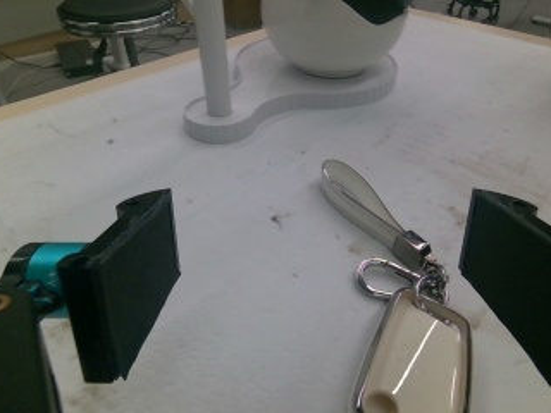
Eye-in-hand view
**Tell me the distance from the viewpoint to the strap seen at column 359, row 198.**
22.1 cm

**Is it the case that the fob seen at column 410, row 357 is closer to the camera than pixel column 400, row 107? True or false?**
true

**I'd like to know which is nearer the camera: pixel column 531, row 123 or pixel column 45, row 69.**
pixel column 531, row 123

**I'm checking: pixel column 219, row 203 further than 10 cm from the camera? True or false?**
true

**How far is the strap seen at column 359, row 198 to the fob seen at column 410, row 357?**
9.6 cm

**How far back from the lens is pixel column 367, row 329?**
17.5 cm

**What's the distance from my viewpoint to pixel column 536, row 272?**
7.6 cm

